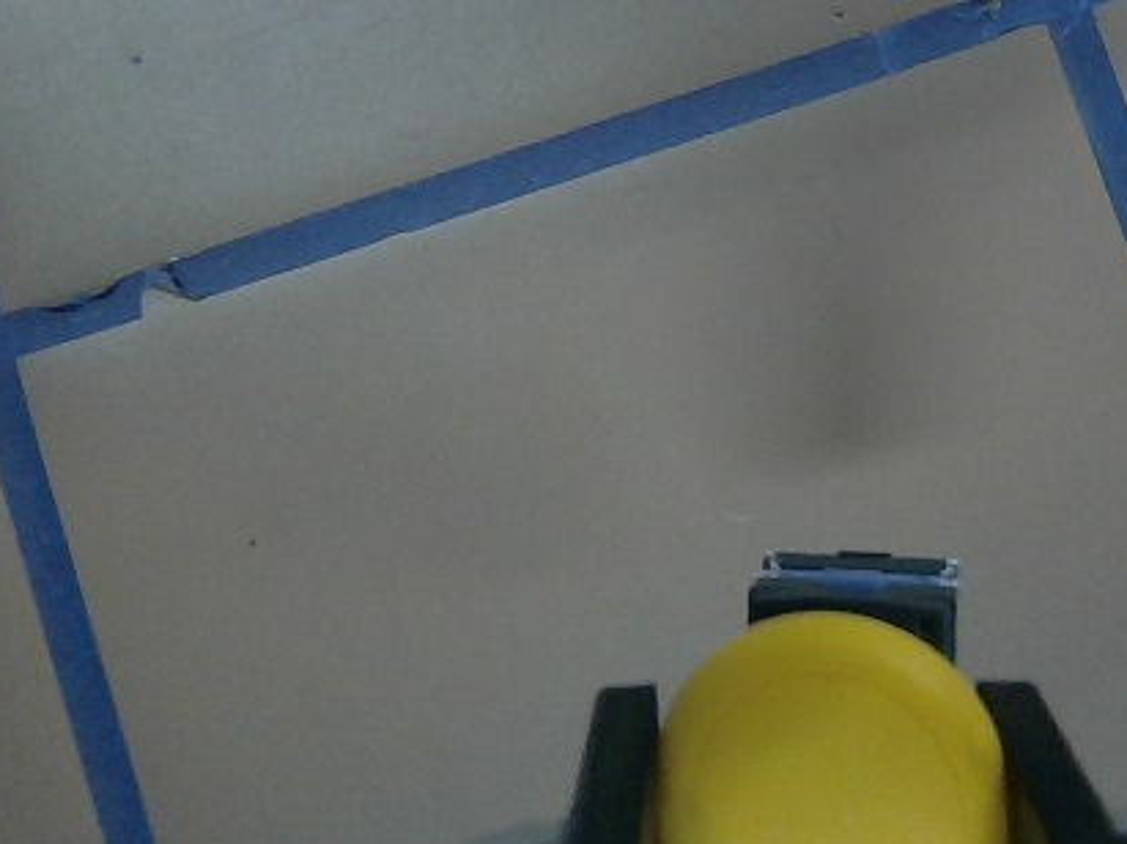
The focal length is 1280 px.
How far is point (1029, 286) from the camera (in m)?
0.266
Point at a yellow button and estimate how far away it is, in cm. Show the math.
Location: (834, 820)
Edges: (662, 789), (1002, 789)
Apparent size = 1002 - 662 = 340 px
True size ≈ 3.8 cm
Distance = focal length * true size / apparent size = 1280 * 3.8 / 340 = 14.3 cm
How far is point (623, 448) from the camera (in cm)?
26.8
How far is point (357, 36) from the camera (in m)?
0.277
